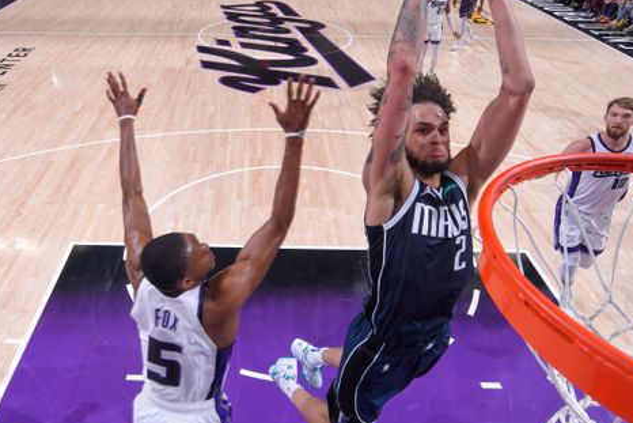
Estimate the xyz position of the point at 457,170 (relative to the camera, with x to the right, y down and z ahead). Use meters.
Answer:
(0.61, -0.18, 2.78)

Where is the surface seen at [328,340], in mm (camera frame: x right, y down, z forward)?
(72, 958, 4499)

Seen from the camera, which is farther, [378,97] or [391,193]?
[378,97]

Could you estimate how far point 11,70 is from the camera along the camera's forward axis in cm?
982

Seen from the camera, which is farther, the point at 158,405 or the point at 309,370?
the point at 309,370

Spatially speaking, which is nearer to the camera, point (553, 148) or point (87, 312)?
point (87, 312)

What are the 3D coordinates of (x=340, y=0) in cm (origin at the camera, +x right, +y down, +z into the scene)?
(56, -545, 1589)

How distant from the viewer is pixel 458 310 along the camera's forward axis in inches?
196

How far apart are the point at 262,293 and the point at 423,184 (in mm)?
2671

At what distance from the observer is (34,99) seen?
28.3 ft

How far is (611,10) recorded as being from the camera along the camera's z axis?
1525 centimetres

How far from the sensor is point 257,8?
568 inches

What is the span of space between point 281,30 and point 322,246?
8.16 meters

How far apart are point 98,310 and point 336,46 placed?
28.0ft

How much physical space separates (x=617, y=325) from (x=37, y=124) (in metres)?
7.06

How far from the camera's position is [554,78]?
431 inches

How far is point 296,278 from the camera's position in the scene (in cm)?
517

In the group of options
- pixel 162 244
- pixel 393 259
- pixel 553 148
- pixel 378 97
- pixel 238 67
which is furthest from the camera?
pixel 238 67

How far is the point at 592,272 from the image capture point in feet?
18.9

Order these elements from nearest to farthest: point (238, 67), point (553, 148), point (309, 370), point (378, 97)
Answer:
point (378, 97) < point (309, 370) < point (553, 148) < point (238, 67)

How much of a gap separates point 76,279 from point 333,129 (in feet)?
14.2

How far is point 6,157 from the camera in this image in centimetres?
689

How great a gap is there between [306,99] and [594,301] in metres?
4.12
